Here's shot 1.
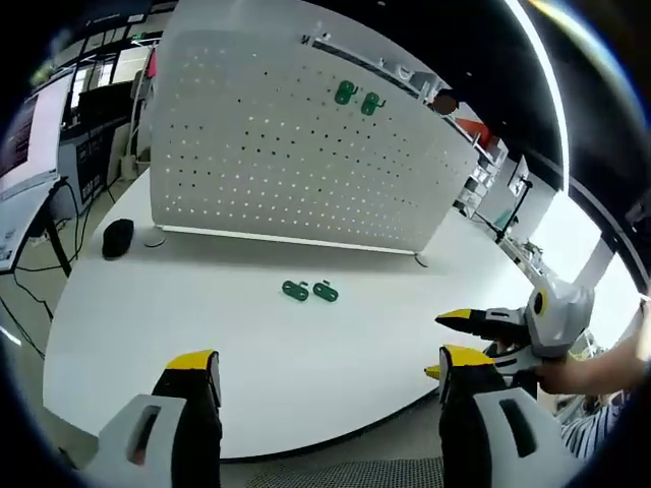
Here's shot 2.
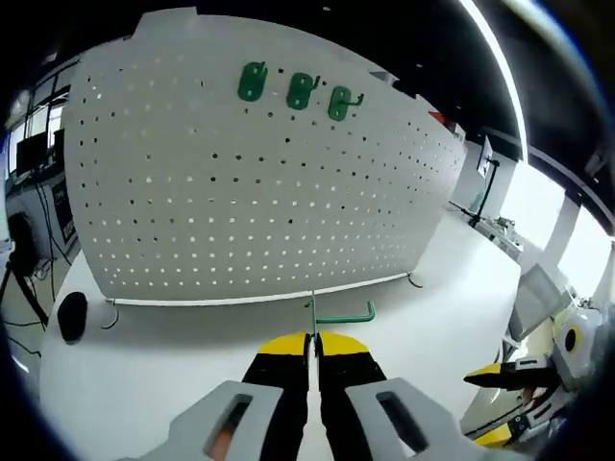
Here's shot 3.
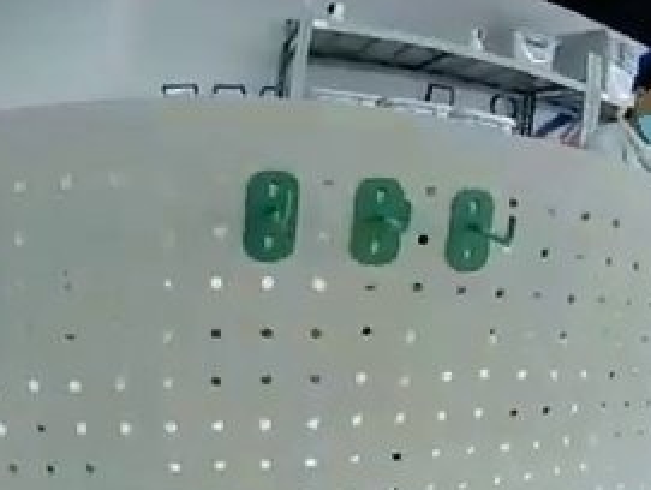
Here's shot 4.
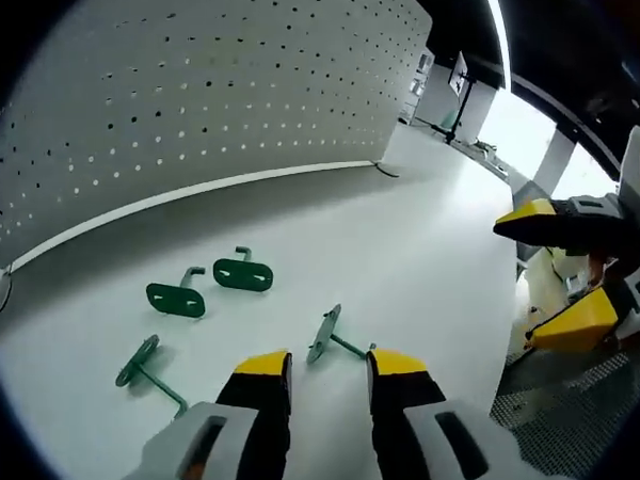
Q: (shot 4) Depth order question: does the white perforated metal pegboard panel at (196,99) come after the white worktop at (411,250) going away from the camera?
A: No
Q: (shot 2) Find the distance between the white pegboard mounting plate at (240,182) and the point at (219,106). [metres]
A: 0.091 metres
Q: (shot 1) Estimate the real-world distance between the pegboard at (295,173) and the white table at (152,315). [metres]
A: 0.324 metres
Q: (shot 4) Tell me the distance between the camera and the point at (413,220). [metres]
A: 0.305 metres
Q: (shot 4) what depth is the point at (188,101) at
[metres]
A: 0.163 metres
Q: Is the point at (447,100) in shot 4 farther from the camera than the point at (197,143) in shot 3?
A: Yes
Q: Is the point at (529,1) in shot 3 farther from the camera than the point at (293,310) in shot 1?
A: Yes
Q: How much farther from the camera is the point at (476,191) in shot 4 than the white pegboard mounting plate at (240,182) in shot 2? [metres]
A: 0.376 metres
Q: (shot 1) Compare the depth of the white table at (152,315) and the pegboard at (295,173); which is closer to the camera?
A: The white table
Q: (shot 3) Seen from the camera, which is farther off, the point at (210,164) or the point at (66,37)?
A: The point at (66,37)
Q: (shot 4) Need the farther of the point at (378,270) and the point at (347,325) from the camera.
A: The point at (378,270)
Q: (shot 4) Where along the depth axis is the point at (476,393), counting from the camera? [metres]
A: 0.121 metres
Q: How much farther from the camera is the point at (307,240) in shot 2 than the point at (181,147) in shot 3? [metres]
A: 0.066 metres
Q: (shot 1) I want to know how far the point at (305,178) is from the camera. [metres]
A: 0.372 metres
